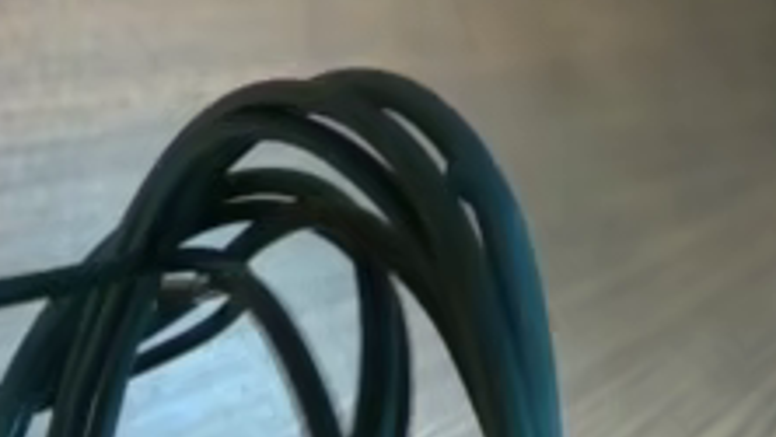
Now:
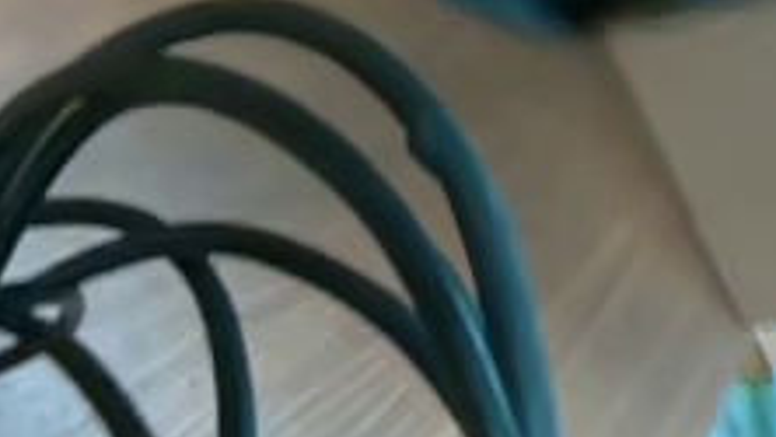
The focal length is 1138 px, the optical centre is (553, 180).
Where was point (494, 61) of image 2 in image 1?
[725, 141]
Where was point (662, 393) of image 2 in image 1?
out of view
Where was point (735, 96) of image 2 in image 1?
out of view
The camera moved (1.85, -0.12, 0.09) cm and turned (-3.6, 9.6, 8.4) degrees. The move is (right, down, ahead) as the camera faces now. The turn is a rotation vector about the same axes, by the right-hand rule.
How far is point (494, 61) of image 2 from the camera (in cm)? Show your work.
Match in image 1: (725, 141)
Lens distortion: small
Without the rotation = (725, 141) rotated by (3.6, -9.6, -8.4) degrees = (521, 59)
Parallax in x = 521 − 494 = 27 px
Pixels from centre = 521 − 553 = -32 px
Depth = (focal length × move right − pixels from centre × move ahead) ÷ parallax = (1138 × 1.85 − (-32) × 0.09) ÷ 27 = (2105.3 − (-2.88)) ÷ 27 = 2108.18 ÷ 27 = 78.1 cm
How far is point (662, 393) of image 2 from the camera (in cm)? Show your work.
Match in image 1: out of view, so can't triangulate
Estimated depth ≈ 80.2 cm
